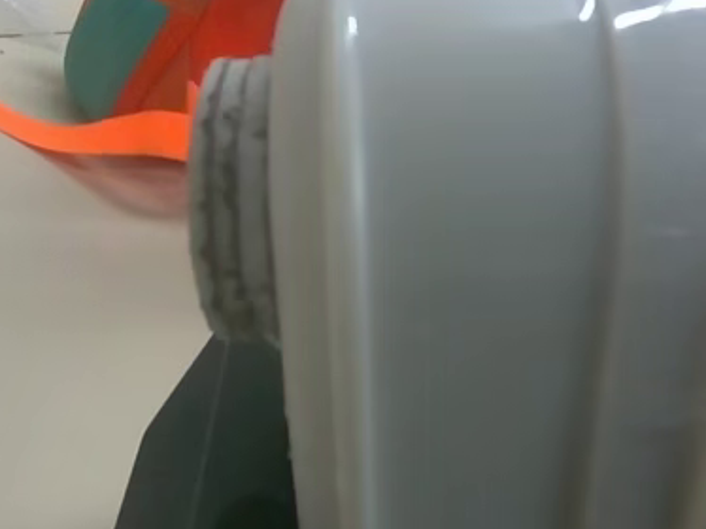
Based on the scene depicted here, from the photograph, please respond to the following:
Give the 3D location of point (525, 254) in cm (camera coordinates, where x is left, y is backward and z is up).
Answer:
(-1.4, -6.3, 0.1)

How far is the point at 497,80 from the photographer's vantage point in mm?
62

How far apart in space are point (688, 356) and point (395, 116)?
3.2cm

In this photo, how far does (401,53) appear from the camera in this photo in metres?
0.063

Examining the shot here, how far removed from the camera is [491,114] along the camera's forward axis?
0.062 meters

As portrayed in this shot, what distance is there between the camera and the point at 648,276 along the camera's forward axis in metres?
0.063

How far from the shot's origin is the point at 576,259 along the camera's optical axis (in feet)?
0.207

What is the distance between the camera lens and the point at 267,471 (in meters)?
0.064

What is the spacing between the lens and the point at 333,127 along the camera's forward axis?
61 millimetres

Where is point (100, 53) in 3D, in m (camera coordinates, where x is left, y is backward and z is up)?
(0.142, -0.409, 0.119)

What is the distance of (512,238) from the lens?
0.062 metres

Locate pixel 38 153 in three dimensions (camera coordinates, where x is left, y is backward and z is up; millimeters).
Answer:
(159, -371, 56)

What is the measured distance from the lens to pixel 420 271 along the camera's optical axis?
6.2 cm

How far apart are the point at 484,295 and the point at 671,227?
1.6 centimetres
